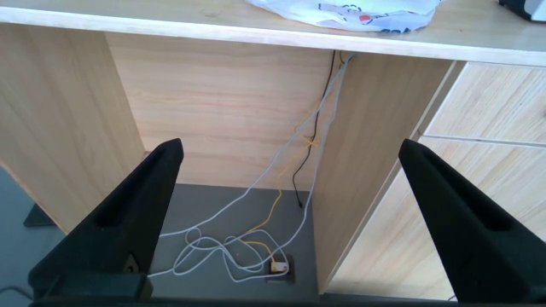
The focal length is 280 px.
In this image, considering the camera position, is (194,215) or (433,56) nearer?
(433,56)

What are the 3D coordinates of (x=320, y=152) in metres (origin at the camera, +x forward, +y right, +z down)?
(1.133, 0.202, -0.030)

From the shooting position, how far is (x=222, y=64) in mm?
846

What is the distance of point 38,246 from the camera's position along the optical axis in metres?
1.109

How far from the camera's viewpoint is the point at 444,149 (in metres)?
0.473

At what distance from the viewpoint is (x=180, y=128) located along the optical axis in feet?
3.516

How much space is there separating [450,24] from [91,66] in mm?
862

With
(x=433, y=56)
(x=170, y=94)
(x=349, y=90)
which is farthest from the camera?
(x=170, y=94)

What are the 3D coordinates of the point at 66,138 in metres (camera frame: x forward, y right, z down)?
(0.721, -0.544, -0.056)

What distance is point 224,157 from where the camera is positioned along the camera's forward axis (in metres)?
1.191

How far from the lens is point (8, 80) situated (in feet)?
1.784

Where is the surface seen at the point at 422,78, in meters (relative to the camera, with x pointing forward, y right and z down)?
(0.455, 0.254, -0.136)

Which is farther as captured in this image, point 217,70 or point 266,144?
point 266,144

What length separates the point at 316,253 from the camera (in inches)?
46.14

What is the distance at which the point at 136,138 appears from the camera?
1.089 meters

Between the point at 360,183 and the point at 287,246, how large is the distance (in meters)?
0.603

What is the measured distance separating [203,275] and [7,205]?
93.5 centimetres

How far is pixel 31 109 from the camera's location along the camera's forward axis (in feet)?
1.984

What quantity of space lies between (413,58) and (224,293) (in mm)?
1023

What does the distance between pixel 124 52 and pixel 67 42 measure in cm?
17.4

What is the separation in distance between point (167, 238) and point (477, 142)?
45.47 inches

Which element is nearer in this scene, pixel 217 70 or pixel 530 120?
pixel 530 120

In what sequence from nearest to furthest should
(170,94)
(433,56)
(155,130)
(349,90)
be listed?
(433,56) → (349,90) → (170,94) → (155,130)
